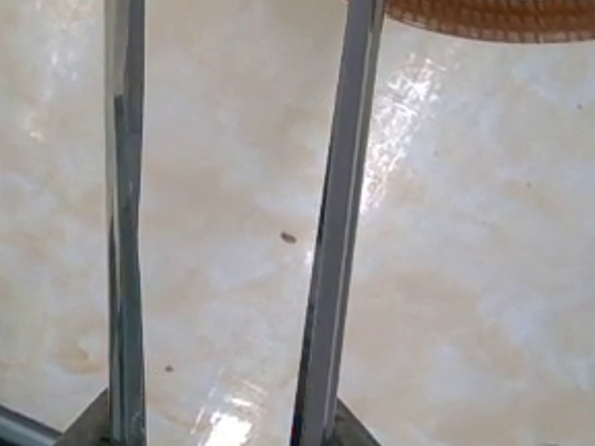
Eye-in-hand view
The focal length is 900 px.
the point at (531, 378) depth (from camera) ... 30.3 centimetres
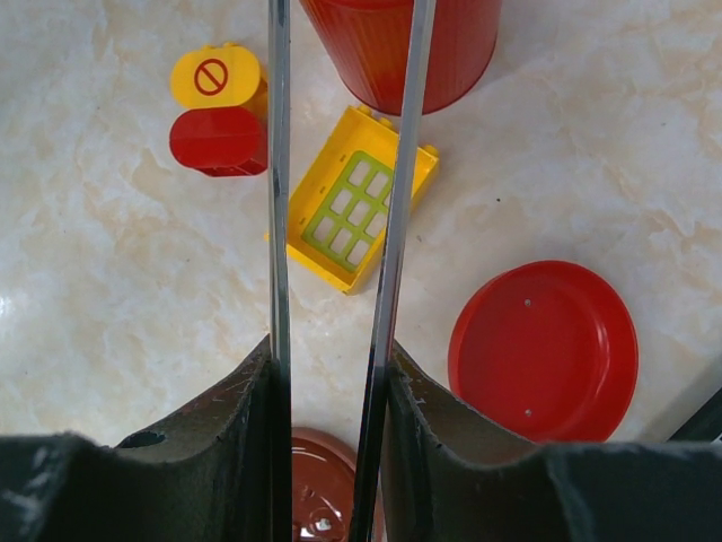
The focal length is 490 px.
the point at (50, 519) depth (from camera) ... 3.0 centimetres
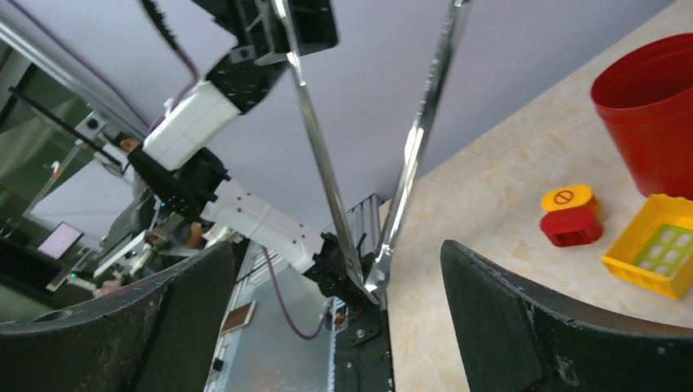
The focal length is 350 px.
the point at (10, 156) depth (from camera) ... 312.5 centimetres
